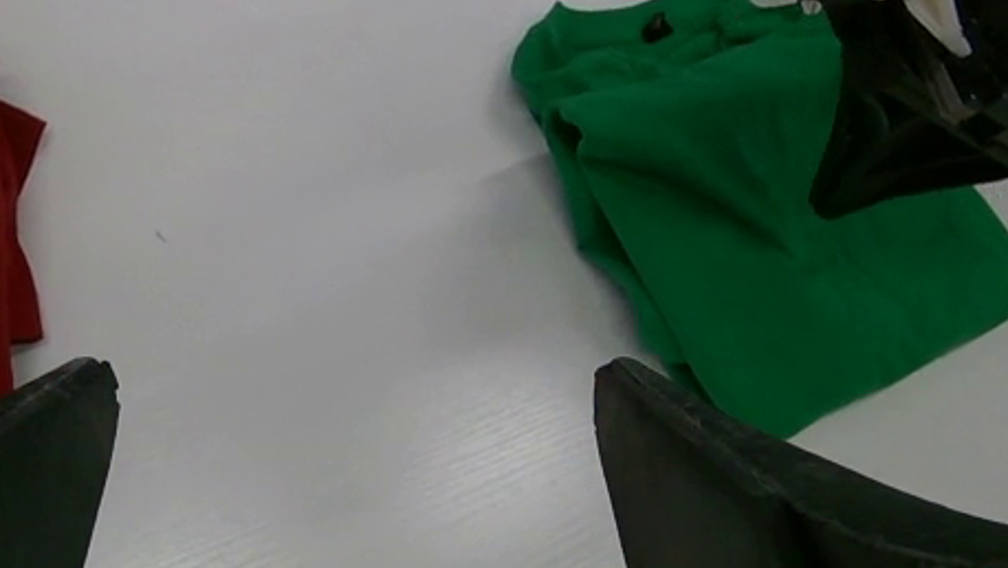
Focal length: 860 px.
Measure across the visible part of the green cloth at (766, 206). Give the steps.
Real size ≈ 24.2 cm
Edges: (618, 9), (896, 379)
Size in pixels = √((896 - 618)² + (379 - 9)²) = 463 px
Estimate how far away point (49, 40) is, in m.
0.426
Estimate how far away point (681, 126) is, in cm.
39.2
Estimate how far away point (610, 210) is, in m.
0.388
